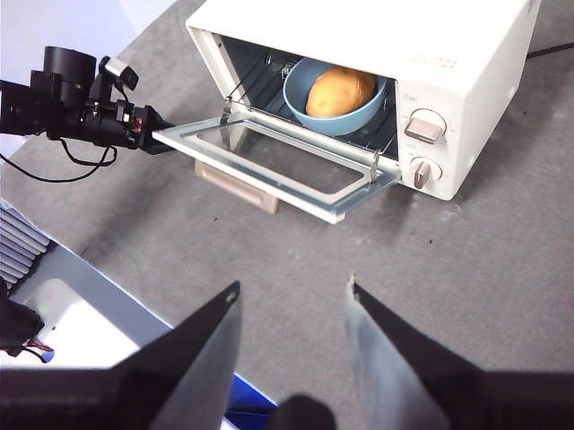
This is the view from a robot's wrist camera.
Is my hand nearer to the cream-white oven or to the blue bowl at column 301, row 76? the cream-white oven
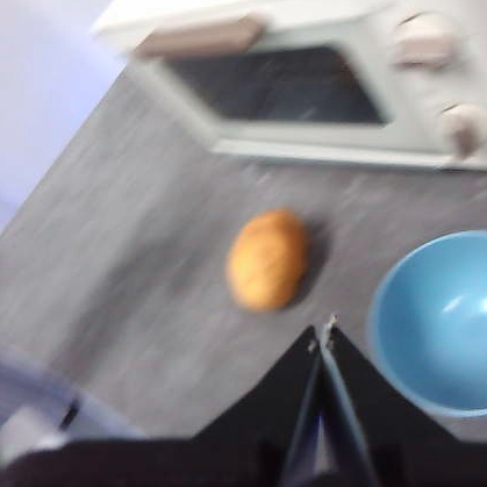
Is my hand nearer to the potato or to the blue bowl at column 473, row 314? the blue bowl
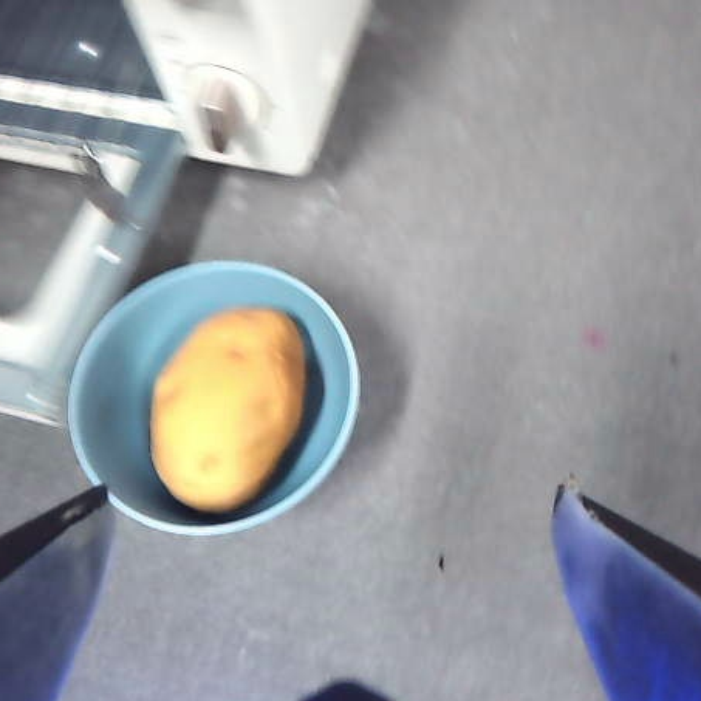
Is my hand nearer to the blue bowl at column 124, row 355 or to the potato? the potato
